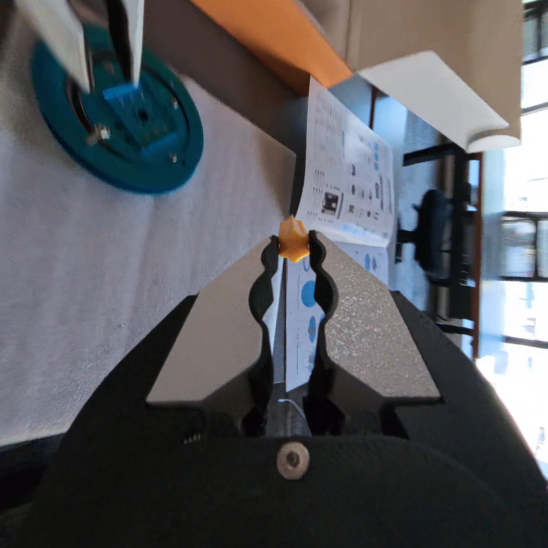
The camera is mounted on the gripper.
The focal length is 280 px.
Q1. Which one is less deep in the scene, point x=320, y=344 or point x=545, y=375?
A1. Point x=320, y=344.

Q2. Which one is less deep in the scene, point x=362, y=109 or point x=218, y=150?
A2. Point x=218, y=150.

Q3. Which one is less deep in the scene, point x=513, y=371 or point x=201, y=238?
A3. Point x=201, y=238.

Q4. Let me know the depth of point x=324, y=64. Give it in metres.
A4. 0.325 m.

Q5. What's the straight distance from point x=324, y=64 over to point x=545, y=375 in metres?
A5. 3.491 m.

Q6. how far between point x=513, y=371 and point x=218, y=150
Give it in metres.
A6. 3.565 m.

